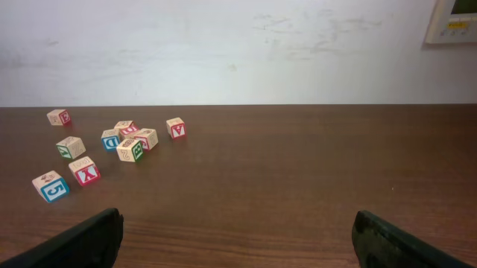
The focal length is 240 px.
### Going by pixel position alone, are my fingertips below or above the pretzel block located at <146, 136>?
In the picture, the fingertips are below the pretzel block located at <146, 136>.

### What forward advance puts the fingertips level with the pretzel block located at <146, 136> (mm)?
Roughly 333 mm ahead of the tips.

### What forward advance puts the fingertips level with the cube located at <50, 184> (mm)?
Roughly 210 mm ahead of the tips.

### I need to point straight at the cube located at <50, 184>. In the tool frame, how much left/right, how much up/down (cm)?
To line the gripper up with the cube located at <50, 184> in its own frame, it should move 27.0 cm to the left and 14.0 cm down.

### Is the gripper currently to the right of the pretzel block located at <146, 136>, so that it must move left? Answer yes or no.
yes

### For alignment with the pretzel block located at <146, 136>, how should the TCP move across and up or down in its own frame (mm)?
The gripper should go 170 mm to the left and 121 mm down.

